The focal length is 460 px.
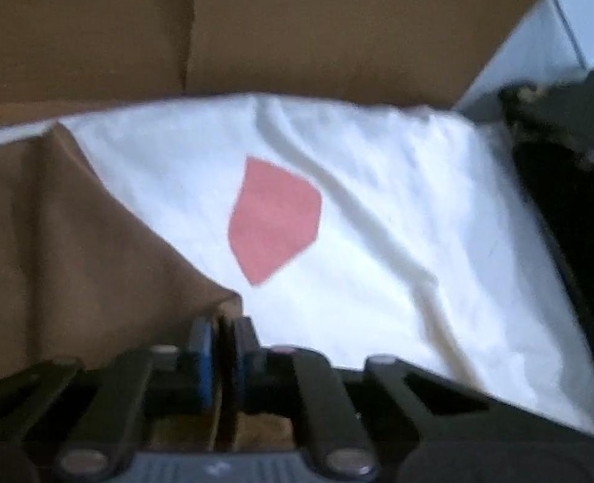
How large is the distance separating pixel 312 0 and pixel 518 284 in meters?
0.211

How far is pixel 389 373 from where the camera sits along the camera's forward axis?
0.301 feet

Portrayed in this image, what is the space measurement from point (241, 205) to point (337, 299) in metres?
0.071

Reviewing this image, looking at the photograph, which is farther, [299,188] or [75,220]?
[299,188]

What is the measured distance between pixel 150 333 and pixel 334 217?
12.3 cm

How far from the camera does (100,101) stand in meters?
0.267

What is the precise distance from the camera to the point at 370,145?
28.3 centimetres

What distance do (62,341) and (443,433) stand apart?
0.156 m

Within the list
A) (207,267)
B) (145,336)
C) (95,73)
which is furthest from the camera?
(95,73)

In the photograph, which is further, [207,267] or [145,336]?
[207,267]

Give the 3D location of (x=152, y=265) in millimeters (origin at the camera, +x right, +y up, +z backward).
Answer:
(-65, -12, -197)

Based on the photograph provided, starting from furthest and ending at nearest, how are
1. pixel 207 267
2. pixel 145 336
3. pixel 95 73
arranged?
pixel 95 73 → pixel 207 267 → pixel 145 336

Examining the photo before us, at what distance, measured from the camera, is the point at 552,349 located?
251mm

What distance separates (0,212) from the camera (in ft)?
0.614

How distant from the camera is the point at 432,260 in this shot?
0.837 feet

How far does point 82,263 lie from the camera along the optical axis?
0.618 feet

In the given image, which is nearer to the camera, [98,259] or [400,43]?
[98,259]

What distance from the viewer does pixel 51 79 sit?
24.5 centimetres

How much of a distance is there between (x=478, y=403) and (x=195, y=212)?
18.0cm

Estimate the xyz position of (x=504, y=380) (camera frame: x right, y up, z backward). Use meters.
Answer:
(0.120, -0.078, -0.229)

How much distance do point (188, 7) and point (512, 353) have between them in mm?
274

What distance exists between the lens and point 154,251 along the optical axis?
200 mm

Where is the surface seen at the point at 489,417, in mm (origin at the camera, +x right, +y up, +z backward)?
(36, -32, -73)
